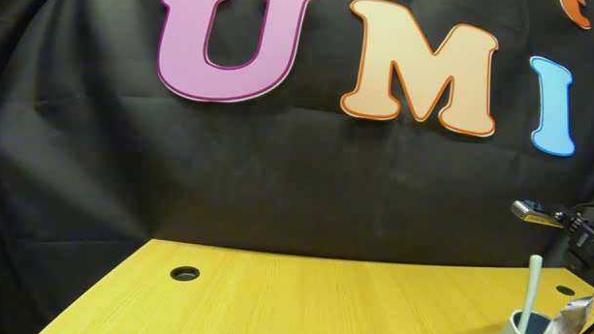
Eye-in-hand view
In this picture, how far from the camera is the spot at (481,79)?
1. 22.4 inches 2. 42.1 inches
1

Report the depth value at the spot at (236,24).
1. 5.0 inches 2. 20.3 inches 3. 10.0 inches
2

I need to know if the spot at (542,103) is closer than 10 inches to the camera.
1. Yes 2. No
2

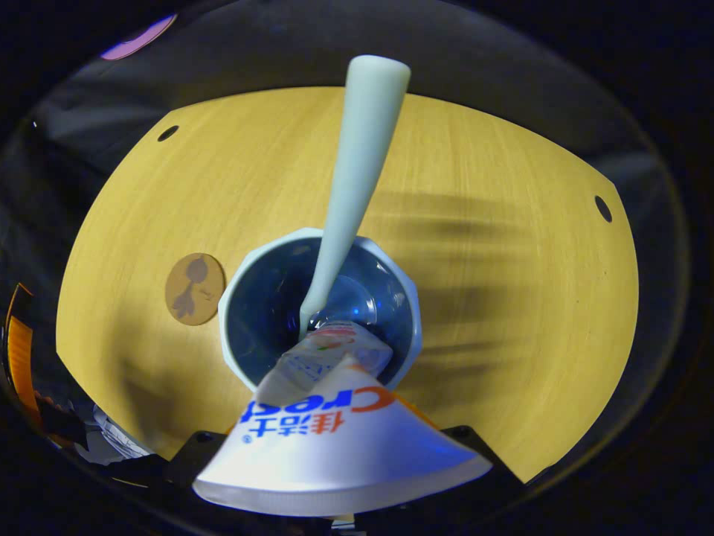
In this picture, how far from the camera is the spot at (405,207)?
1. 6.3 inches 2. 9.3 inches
2

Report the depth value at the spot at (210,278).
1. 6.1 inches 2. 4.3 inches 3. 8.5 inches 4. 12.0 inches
3

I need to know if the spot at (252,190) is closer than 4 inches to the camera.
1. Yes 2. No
2

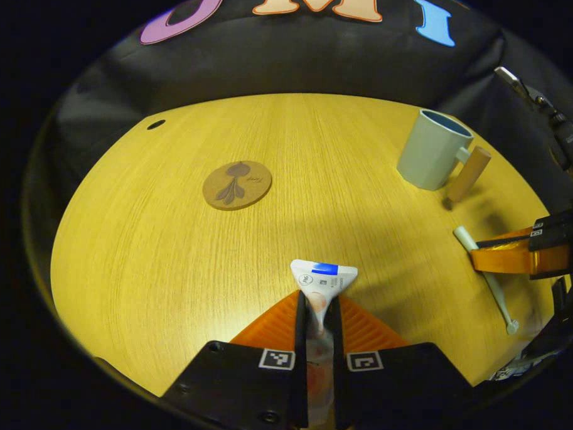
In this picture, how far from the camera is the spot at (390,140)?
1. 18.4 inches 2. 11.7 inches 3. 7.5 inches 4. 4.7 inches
2

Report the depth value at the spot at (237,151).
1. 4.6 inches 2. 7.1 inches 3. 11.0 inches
3

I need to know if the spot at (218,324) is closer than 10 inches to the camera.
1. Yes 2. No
1

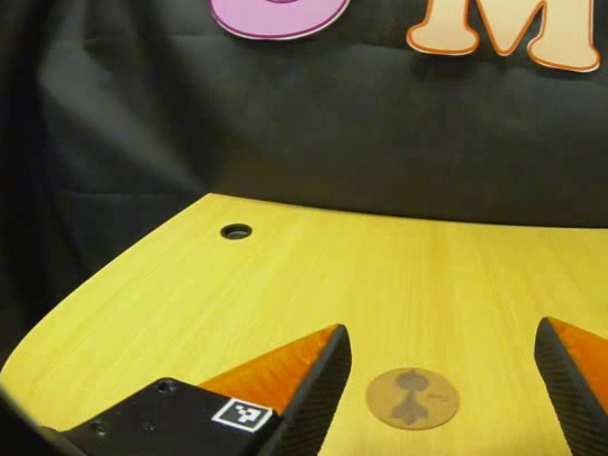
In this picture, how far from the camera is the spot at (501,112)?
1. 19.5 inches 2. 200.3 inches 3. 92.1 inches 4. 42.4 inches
1

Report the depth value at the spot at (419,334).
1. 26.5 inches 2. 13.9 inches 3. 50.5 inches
2

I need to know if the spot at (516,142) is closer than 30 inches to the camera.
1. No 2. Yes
2

